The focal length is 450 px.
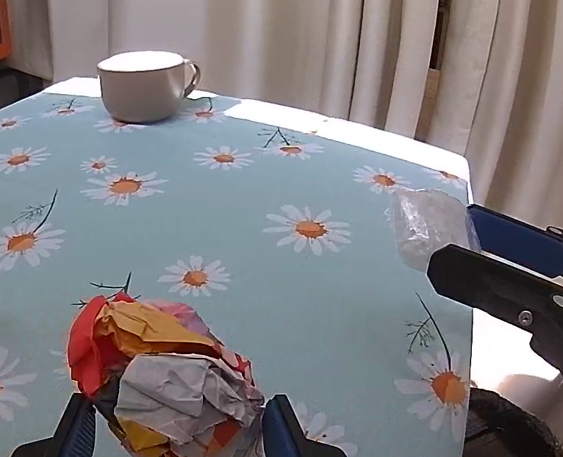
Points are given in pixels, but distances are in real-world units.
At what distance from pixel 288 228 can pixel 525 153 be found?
0.661 meters

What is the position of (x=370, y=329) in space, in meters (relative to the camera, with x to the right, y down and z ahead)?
(0.053, 0.057, 0.257)

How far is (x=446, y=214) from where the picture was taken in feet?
0.572

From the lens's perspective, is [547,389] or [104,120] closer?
[104,120]

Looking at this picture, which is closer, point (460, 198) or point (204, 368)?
point (204, 368)

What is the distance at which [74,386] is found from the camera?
19.1cm

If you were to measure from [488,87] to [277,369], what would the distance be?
73.0cm

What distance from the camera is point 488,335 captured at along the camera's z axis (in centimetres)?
102.9

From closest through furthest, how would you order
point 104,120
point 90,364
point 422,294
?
1. point 90,364
2. point 422,294
3. point 104,120

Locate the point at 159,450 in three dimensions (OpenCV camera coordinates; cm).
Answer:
(-2.8, 5.4, 9.9)

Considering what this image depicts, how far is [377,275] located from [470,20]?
2.127ft

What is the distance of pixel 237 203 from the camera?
0.358 metres

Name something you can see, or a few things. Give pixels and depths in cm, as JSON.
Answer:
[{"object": "mug", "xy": [145, 87], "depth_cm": 46.0}, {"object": "daisy tablecloth", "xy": [178, 198], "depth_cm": 35.3}, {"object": "wrapper", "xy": [425, 220], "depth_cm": 16.5}]

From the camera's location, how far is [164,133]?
1.541 ft

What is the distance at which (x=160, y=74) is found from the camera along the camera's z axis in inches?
18.10

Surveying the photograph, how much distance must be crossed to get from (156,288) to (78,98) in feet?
1.403

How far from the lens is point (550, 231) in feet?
0.603

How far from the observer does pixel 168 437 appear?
96 mm
